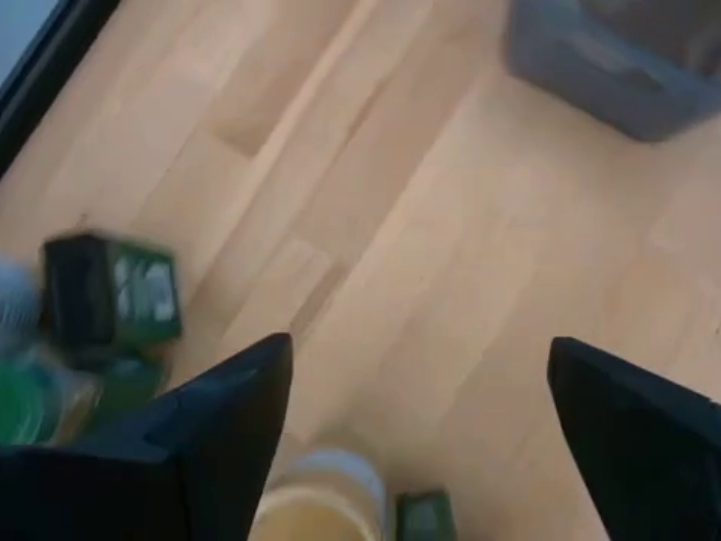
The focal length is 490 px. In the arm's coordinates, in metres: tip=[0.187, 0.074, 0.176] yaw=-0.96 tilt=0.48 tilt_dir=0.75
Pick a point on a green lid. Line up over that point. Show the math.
Green lid: at (3, 403)
Going straight down, the gripper lands at: (406, 347)
Error right in the image ≈ -0.175 m
Error up in the image ≈ -0.023 m
Image right, in the arm's axes = (cos(yaw), sin(yaw)) = (cos(-0.96), sin(-0.96)) = (0.574, -0.819)
Image up, in the arm's axes = (-sin(yaw), cos(yaw)) = (0.819, 0.574)
Move = error right * image right + error up * image up = -0.175 * (0.574, -0.819) + (-0.023) * (0.819, 0.574) = (-0.119, 0.130) m
Goal = tip + move = (0.187, 0.074) + (-0.119, 0.130) = (0.068, 0.204) m
Length of the move = sqrt((-0.119)^2 + 0.130^2) = 0.176 m
Lined up to begin with (within 0.02 m)? 0.176 >= 0.02, so no
